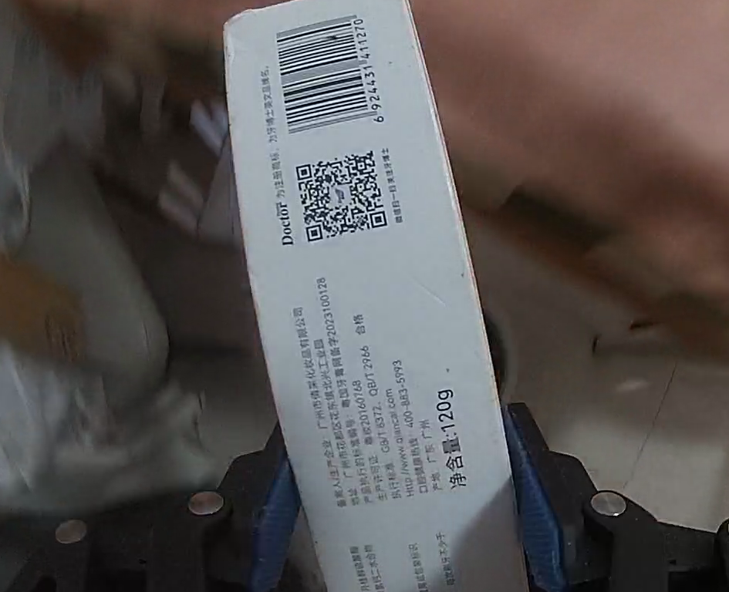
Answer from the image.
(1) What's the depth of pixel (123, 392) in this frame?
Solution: roughly 46.9 cm
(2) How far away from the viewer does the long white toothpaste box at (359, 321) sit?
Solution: roughly 9.4 cm
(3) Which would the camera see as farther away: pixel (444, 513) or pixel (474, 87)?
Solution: pixel (474, 87)
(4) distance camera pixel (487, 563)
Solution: roughly 8.9 cm
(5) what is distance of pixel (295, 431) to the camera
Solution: roughly 9.3 cm
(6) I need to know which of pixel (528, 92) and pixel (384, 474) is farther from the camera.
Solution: pixel (528, 92)
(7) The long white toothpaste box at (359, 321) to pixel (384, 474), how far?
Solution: roughly 3.1 cm
